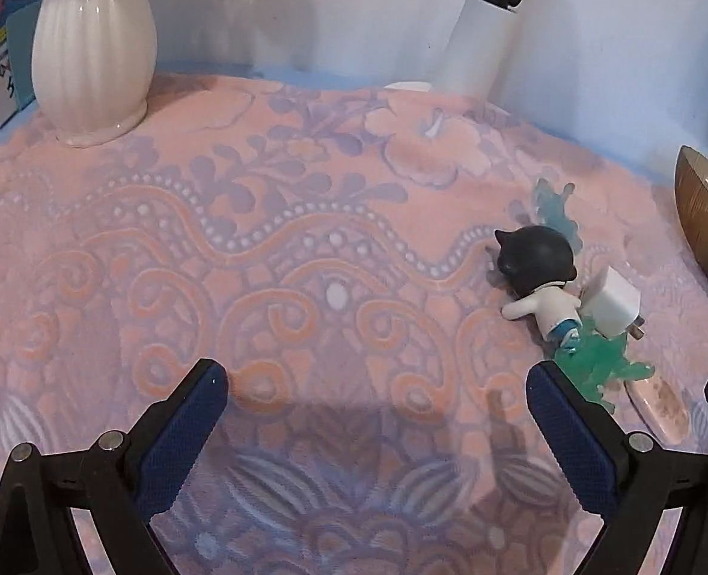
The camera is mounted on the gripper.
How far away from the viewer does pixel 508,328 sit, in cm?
16.5cm
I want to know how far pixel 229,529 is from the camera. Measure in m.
0.095m
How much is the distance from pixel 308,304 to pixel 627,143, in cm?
48.4cm
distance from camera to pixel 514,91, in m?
0.334m
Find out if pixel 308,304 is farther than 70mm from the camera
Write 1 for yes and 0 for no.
1
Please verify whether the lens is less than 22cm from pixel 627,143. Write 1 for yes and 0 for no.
0
